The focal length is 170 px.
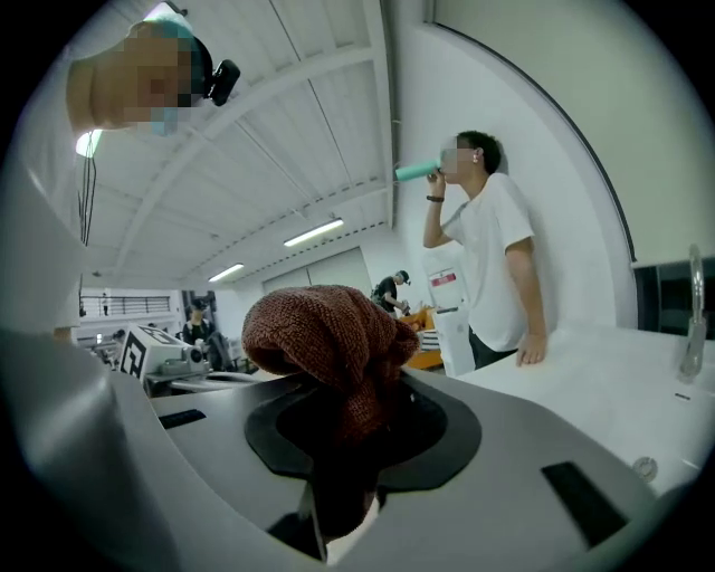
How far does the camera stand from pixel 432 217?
2.401ft

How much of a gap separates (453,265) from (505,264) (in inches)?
28.26

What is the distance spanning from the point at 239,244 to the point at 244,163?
2.002 metres

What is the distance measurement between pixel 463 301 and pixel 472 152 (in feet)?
3.285

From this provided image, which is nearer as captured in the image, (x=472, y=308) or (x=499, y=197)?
(x=499, y=197)

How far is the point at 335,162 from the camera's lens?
1.950 m

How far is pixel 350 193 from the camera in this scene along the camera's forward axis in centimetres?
259.4

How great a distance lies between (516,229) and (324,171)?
2.392 meters

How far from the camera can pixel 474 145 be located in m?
0.493

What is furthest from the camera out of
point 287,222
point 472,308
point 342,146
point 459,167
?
point 287,222

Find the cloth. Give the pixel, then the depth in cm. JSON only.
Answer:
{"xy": [324, 330], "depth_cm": 7.4}

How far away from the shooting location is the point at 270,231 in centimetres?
284.3

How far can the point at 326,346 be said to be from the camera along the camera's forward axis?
0.072 metres

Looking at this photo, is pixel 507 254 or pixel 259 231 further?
pixel 259 231

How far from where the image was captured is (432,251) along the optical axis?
4.191 feet

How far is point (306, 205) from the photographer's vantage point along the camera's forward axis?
106.17 inches

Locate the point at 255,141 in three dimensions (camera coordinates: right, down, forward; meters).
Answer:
(-1.115, -1.450, 1.245)

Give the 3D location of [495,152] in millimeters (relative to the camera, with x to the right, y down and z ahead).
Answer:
(542, -539, 485)
